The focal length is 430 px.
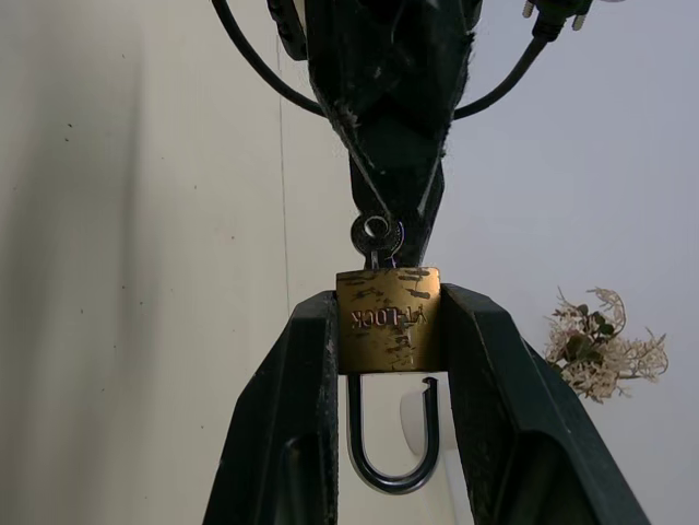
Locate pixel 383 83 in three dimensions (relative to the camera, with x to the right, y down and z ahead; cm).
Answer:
(0.7, -3.3, 8.2)

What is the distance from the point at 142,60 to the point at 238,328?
17.2 cm

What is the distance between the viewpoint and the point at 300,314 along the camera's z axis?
82mm

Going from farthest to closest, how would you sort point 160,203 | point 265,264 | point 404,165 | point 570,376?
point 570,376 → point 265,264 → point 160,203 → point 404,165

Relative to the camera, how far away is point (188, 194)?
262mm

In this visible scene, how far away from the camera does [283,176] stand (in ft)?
1.313

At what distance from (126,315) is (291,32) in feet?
0.466

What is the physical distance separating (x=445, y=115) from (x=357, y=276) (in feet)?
0.123

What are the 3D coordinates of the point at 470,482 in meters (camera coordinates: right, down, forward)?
(0.021, 0.039, 0.075)

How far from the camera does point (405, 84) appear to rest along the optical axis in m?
0.082

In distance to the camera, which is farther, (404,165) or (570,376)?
(570,376)

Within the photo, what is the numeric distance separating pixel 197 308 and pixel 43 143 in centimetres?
10.7

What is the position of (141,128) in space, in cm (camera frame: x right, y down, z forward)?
(-11.6, -7.3, 23.9)

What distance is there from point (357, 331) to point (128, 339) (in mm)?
142

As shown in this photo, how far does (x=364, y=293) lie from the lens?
95mm

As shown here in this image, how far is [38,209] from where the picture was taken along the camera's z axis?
168 mm

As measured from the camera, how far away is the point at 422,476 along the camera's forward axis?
0.312 feet

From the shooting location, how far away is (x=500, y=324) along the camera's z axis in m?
0.076

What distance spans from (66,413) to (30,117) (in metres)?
0.122

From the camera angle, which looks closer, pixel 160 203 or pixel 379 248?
pixel 379 248

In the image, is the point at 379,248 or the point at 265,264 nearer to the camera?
the point at 379,248

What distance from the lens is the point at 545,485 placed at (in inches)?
2.35

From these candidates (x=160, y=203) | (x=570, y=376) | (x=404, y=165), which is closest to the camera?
(x=404, y=165)
